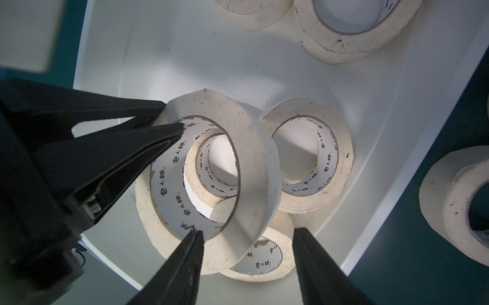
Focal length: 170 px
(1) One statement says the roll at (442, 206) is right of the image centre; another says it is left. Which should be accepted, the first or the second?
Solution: The first
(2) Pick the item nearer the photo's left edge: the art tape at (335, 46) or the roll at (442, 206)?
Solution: The art tape
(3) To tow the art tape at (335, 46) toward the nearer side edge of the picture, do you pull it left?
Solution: No
